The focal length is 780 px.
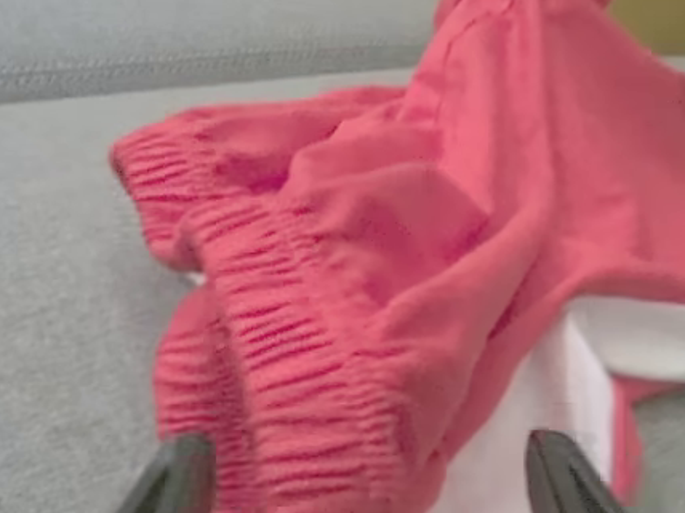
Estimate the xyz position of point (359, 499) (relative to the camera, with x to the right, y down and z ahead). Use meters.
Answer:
(0.002, 0.032, 0.100)

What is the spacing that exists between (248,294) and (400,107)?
0.133 meters

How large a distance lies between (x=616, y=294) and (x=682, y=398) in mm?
39

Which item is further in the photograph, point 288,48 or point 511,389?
point 288,48

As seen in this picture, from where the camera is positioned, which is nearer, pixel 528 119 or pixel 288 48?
pixel 528 119

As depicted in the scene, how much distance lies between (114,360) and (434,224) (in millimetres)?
82

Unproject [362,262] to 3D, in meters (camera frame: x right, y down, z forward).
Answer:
(0.003, 0.001, 0.132)

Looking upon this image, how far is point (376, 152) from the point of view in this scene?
20.6 cm

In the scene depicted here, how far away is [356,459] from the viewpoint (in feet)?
0.334

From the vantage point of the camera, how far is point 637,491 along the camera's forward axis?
168 mm

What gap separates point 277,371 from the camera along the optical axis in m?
0.111

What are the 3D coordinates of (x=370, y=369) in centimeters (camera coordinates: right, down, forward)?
(0.4, 1.6, 11.1)

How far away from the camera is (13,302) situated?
0.202 meters

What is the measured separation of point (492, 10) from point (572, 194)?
75 mm

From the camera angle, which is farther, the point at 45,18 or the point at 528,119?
the point at 45,18

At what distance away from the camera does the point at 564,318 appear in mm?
176

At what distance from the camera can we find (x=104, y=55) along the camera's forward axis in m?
0.527

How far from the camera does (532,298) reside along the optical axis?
178 millimetres

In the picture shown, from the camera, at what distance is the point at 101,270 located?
0.219 metres

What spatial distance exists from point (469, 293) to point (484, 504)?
3.9 centimetres

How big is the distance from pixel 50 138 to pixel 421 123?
144 millimetres

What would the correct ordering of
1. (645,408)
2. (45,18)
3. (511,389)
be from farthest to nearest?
(45,18) > (645,408) > (511,389)

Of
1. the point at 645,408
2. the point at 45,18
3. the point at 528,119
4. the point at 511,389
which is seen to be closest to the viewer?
the point at 511,389
